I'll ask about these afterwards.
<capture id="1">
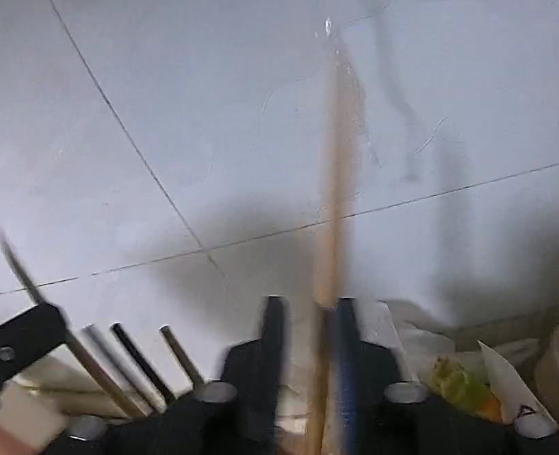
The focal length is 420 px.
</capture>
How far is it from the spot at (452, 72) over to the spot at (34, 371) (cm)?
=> Approximately 53.0 cm
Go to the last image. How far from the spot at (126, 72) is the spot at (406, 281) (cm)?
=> Approximately 19.4 cm
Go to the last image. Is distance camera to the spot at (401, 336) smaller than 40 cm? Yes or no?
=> Yes
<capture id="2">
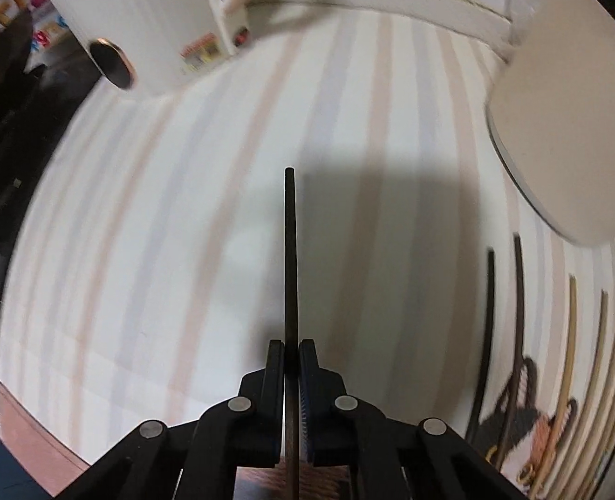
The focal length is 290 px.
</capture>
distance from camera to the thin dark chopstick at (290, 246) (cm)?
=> Approximately 13.9 cm
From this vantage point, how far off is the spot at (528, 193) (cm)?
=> Approximately 14.1 cm
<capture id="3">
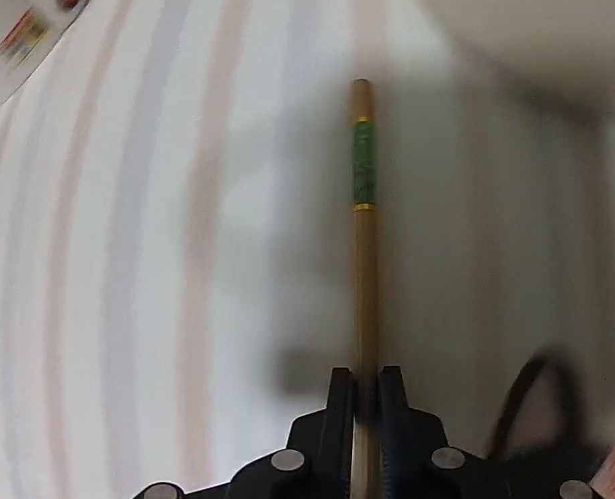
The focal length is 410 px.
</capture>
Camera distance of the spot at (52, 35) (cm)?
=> Approximately 21.2 cm
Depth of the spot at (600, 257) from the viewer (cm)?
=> Approximately 11.5 cm
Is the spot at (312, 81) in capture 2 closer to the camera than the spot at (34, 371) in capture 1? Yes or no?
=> Yes
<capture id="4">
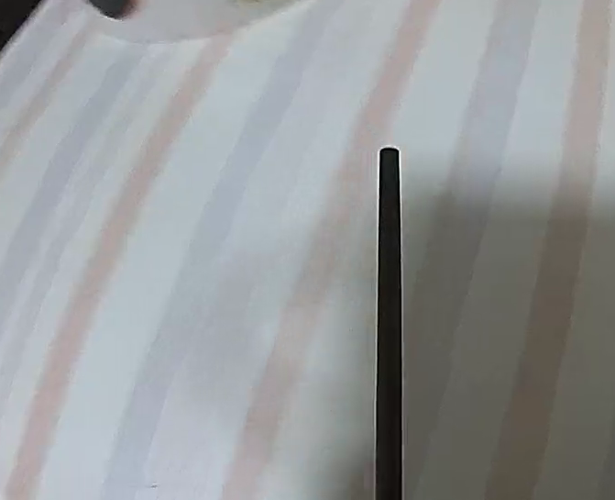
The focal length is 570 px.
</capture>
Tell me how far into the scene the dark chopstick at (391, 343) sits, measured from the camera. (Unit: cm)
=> Approximately 13.2 cm
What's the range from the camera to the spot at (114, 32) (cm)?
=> Approximately 26.5 cm
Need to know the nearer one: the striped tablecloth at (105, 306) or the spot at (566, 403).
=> The spot at (566, 403)
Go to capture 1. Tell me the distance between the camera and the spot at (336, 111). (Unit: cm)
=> Approximately 18.1 cm
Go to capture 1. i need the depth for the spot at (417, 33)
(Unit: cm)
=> Approximately 15.1 cm
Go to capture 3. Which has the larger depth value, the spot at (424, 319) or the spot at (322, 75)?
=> The spot at (322, 75)
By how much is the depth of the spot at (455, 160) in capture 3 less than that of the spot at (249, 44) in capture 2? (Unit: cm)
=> 8.1 cm
